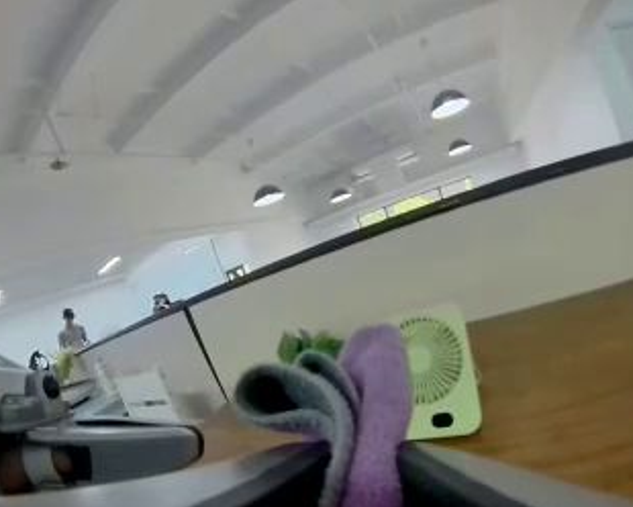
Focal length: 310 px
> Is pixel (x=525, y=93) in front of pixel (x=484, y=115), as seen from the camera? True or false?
true
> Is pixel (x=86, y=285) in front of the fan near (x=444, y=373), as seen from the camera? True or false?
false
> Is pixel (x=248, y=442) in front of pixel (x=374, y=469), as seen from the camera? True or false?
false
